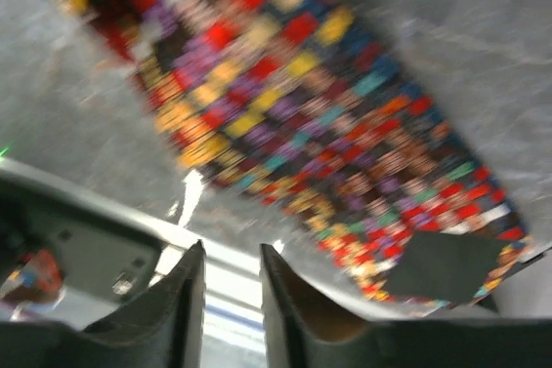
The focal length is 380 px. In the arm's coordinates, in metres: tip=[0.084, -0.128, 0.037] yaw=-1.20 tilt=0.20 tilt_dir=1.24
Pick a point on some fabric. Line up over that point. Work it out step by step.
Fabric: pixel (276, 98)
Where the gripper would land: (243, 200)
Offset right in the picture ≈ 0.012 m
Offset up in the picture ≈ 0.064 m
Picture right, in the arm's axes = (cos(yaw), sin(yaw)) = (cos(-1.20), sin(-1.20)) = (0.362, -0.932)
Picture up, in the arm's axes = (-sin(yaw), cos(yaw)) = (0.932, 0.362)
Move = offset right × picture right + offset up × picture up = 0.012 × (0.362, -0.932) + 0.064 × (0.932, 0.362) = (0.064, 0.012) m
Goal = tip + move = (0.084, -0.128) + (0.064, 0.012) = (0.148, -0.116) m
Length of the move = √(0.064² + 0.012²) = 0.065 m
Lined up already (within 0.02 m)? 0.065 ≥ 0.02, so no
